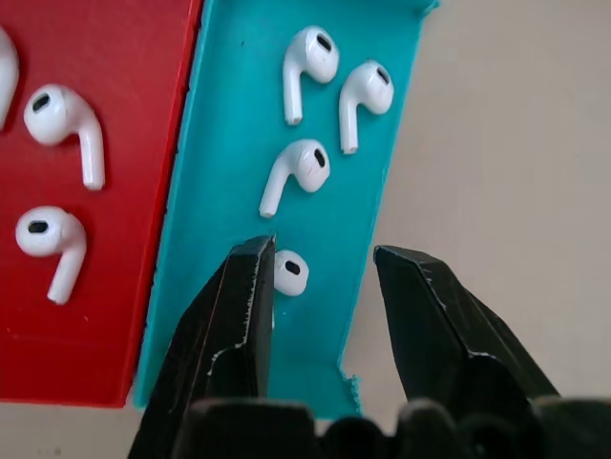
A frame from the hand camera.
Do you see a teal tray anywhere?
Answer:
yes
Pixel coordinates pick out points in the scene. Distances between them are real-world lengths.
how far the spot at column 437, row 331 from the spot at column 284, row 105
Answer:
94 mm
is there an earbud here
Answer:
yes
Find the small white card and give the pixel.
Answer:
This image doesn't seem to have a small white card in it.
